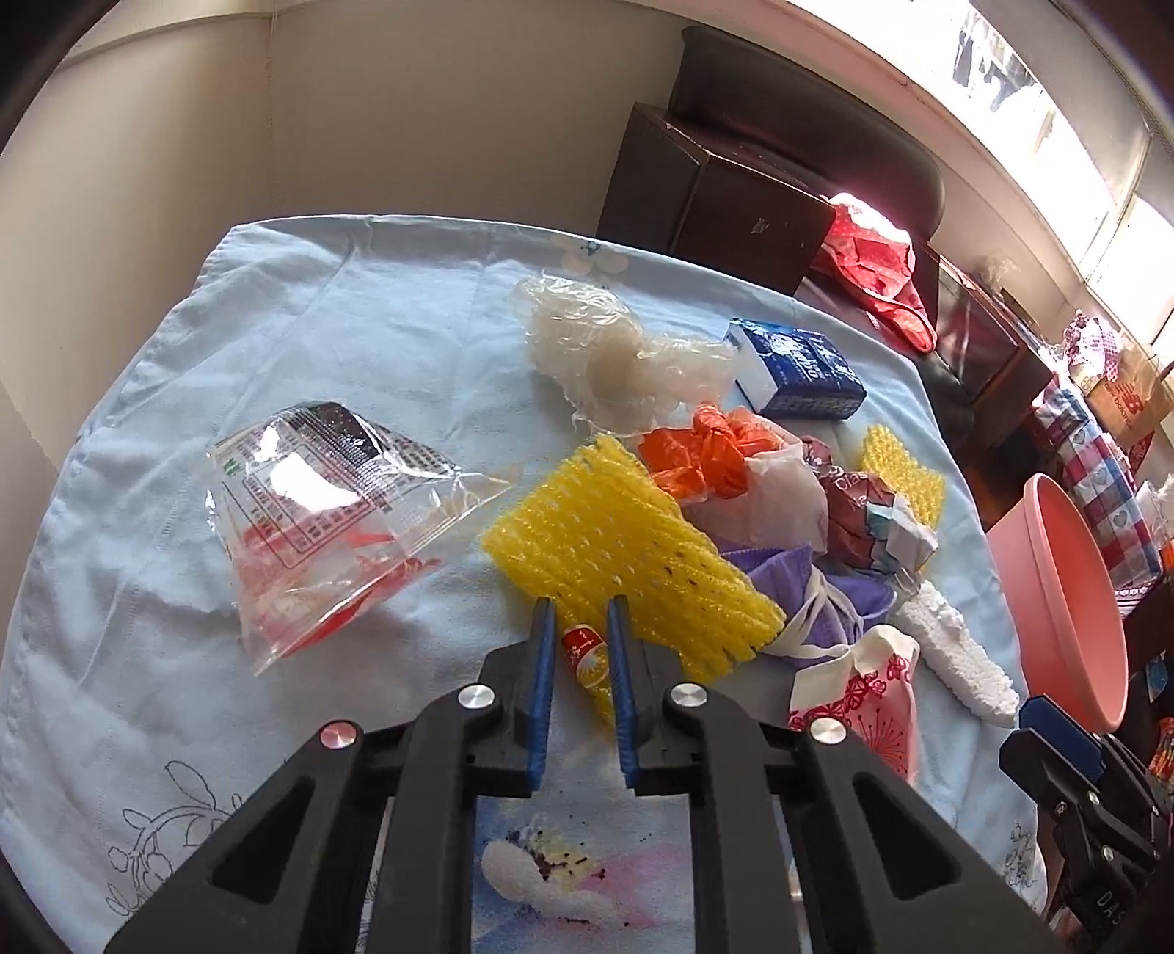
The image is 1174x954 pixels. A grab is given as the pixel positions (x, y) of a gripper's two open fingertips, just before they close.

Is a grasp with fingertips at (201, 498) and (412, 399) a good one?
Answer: No

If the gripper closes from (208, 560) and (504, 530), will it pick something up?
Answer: Yes

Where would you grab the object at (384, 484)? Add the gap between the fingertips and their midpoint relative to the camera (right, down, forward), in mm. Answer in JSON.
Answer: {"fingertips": [[221, 600], [475, 474]], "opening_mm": 84, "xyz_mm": [-64, 10, 111]}

